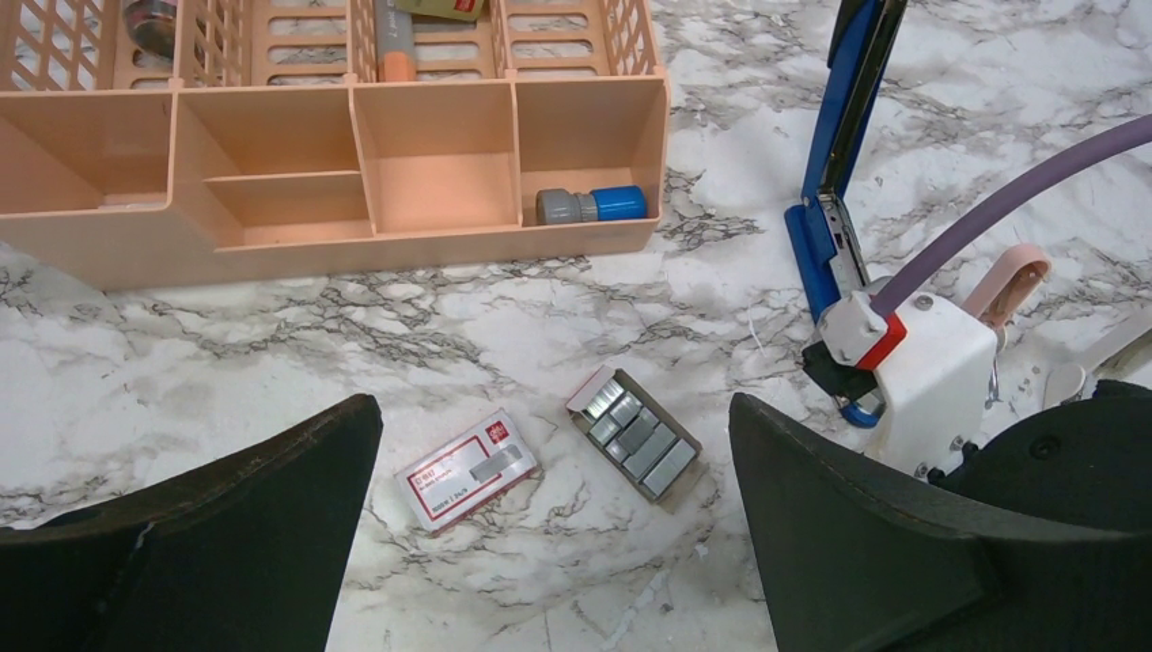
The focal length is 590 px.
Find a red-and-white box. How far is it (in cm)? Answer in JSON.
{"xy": [481, 462], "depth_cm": 31.6}
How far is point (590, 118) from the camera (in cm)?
34.0
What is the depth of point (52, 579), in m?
0.06
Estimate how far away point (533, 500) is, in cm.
32.9
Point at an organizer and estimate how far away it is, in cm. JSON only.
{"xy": [238, 163], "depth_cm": 33.0}
